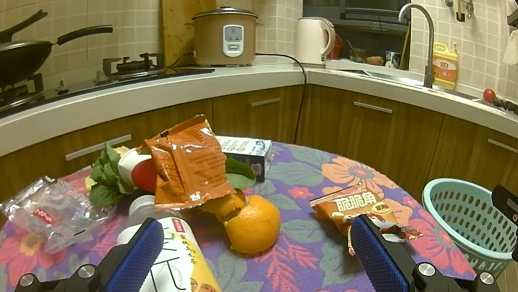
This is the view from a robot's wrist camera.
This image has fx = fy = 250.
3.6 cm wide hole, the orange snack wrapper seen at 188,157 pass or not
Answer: No.
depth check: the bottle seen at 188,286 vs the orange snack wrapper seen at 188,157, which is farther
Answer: The orange snack wrapper.
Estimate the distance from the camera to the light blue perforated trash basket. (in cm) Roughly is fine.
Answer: 43 cm.
